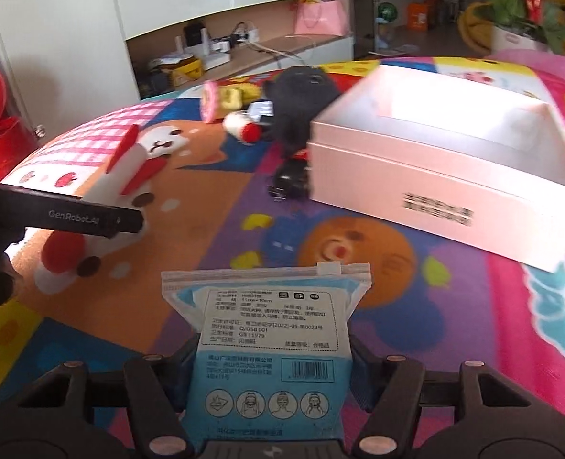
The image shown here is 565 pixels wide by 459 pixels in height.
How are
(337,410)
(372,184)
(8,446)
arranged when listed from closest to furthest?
(8,446) → (337,410) → (372,184)

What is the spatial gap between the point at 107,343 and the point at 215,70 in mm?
1653

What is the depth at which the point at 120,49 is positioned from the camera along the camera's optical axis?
107.6cm

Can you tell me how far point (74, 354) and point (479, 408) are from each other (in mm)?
220

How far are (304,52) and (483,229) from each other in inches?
76.91

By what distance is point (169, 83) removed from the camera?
1.402 m

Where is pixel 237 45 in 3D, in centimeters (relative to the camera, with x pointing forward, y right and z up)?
(185.4, -24.9, 106.8)

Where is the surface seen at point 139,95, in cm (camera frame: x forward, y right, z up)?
(127.9, -56.6, 54.5)

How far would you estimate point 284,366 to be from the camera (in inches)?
4.04

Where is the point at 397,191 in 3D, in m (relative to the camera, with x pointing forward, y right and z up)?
(0.239, 0.080, 0.027)

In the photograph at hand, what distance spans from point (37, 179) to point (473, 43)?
202.2 centimetres

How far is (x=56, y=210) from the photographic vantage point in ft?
0.597

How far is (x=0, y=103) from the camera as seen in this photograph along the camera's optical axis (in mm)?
612

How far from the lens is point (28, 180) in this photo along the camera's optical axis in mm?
379

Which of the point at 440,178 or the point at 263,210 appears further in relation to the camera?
the point at 263,210

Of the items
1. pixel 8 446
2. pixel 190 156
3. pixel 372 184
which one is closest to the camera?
pixel 8 446

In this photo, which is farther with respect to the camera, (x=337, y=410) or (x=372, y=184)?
(x=372, y=184)

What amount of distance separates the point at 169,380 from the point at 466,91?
393mm

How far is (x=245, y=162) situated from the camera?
344 millimetres

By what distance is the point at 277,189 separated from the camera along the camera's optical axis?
0.279 m

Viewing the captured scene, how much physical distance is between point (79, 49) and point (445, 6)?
5.021 m

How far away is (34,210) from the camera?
0.556ft

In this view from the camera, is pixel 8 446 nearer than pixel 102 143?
Yes
